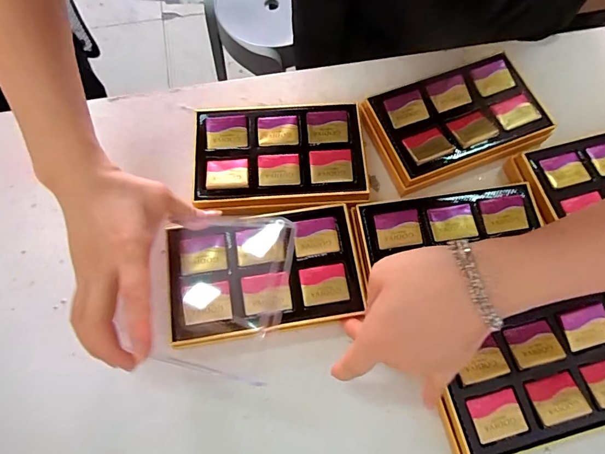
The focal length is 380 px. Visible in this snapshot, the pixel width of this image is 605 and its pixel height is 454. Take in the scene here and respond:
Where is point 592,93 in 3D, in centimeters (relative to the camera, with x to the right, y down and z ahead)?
(32.9, -15.2, 43.0)

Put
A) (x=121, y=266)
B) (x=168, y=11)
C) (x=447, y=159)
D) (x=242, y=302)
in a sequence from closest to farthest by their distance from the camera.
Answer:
(x=121, y=266) → (x=242, y=302) → (x=447, y=159) → (x=168, y=11)

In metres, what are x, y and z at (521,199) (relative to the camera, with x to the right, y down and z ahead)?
(0.198, -0.024, 0.343)

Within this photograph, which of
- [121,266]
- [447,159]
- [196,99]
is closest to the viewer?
[121,266]

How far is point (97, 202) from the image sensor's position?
0.277 metres

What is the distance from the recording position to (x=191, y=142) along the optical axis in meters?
0.401

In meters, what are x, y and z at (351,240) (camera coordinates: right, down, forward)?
(0.044, 0.012, 0.337)

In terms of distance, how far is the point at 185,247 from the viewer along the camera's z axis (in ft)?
1.065

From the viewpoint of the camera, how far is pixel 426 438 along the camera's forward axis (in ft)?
1.035

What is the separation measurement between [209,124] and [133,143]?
100 mm

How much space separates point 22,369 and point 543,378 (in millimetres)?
439

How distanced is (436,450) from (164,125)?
1.323 feet

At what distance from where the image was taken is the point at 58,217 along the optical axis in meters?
0.372

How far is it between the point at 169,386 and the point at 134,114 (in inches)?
11.21

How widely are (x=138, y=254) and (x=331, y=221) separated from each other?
161 mm

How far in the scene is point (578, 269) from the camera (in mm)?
231

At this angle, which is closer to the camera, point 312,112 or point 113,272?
point 113,272

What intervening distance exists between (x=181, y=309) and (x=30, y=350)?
14.5cm

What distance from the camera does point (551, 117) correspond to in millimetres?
381

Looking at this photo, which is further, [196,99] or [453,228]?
[196,99]

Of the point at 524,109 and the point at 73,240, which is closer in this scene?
the point at 73,240

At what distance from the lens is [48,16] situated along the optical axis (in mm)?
279

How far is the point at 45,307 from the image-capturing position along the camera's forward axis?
0.345m
